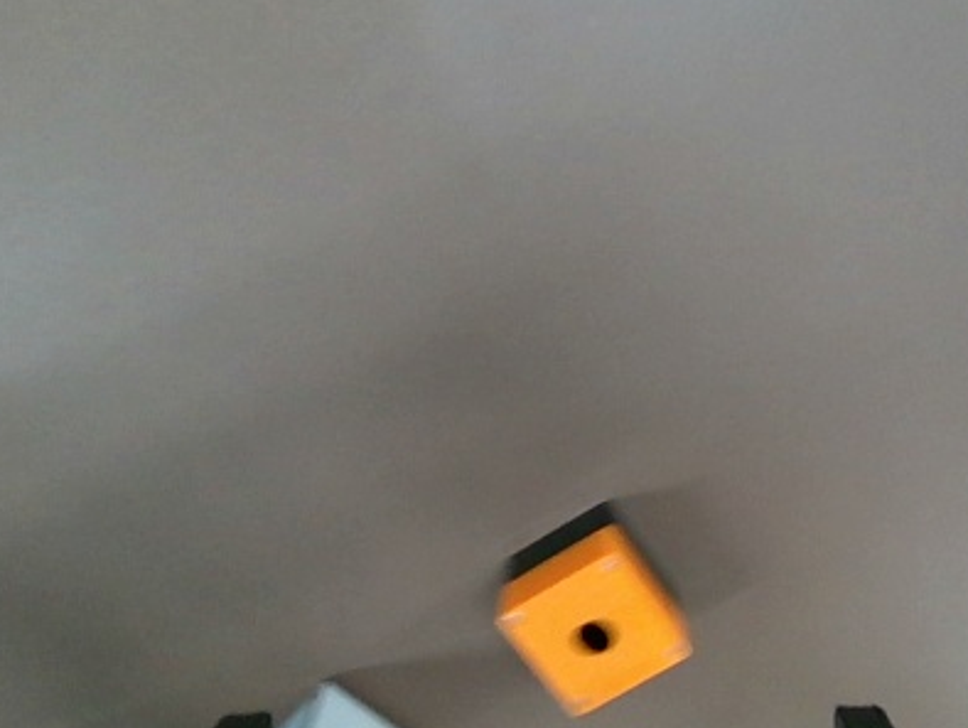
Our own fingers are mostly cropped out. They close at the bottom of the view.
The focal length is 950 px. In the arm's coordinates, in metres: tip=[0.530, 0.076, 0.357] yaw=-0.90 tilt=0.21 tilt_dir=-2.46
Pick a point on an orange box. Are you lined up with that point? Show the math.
Orange box: at (588, 613)
Going straight down, the gripper lands at: (587, 273)
Error right in the image ≈ -0.001 m
Error up in the image ≈ -0.169 m
Image right, in the arm's axes = (cos(yaw), sin(yaw)) = (cos(-0.90), sin(-0.90)) = (0.622, -0.783)
Image up, in the arm's axes = (-sin(yaw), cos(yaw)) = (0.783, 0.622)
Move = error right · image right + error up · image up = -0.001 · (0.622, -0.783) + (-0.169) · (0.783, 0.622) = (-0.133, -0.104) m
New position = tip + move = (0.530, 0.076) + (-0.133, -0.104) = (0.397, -0.028) m
Length of the move = √((-0.133)² + (-0.104)²) = 0.169 m
Lined up (within 0.02 m)? 0.169 ≥ 0.02, so no
